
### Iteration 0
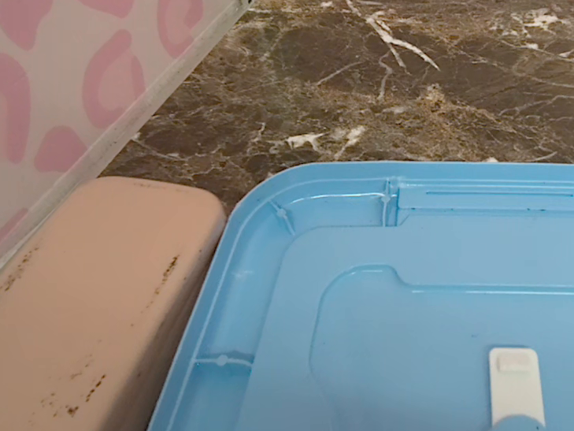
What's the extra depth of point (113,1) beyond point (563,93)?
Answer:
4.3 in
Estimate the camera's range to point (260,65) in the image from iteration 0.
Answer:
14.0 in
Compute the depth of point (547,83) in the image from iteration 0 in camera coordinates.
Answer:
11.6 in

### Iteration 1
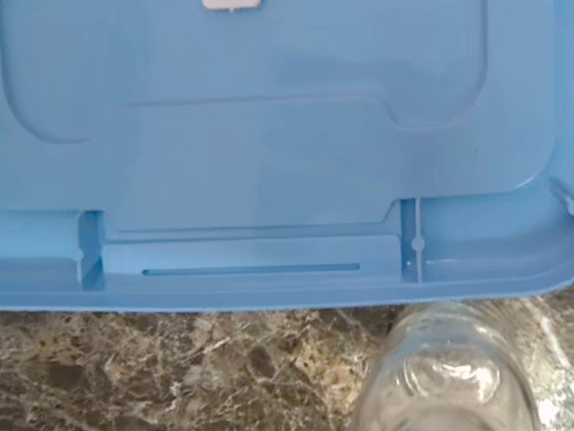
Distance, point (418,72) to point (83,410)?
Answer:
6.3 in
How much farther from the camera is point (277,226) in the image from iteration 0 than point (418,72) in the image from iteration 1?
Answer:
4.1 in

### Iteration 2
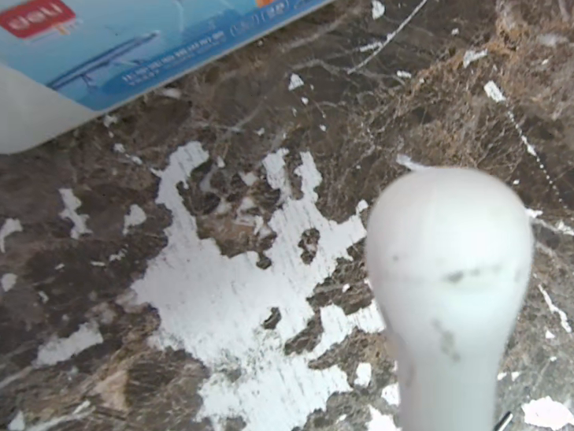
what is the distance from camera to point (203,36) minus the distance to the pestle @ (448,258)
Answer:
5.8 in
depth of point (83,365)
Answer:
9.9 in
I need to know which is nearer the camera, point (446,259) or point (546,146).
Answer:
Point (446,259)

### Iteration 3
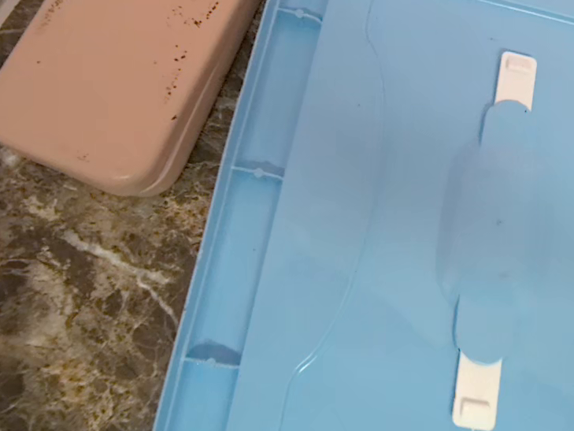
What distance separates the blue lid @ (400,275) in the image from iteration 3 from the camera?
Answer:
9.2 in
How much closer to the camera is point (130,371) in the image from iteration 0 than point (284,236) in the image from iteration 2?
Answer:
1.7 in
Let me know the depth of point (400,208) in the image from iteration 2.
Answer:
2.9 in
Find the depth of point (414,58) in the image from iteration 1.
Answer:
6.2 in
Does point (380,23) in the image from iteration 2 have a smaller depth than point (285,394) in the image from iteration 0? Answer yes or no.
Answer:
No
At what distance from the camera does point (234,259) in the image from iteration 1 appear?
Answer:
7.3 in
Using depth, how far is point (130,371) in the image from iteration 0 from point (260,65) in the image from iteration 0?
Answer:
8.3 in
